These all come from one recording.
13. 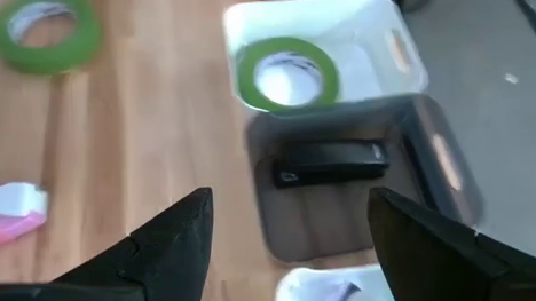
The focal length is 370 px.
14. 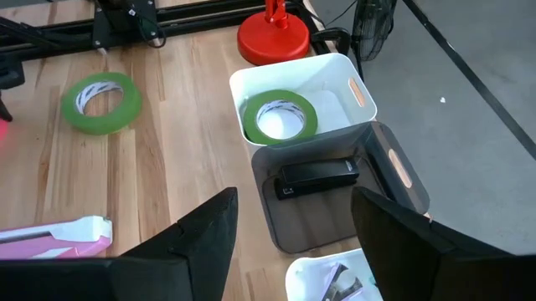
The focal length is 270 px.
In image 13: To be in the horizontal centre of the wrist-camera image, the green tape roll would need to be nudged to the right.
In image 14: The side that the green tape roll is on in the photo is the left.
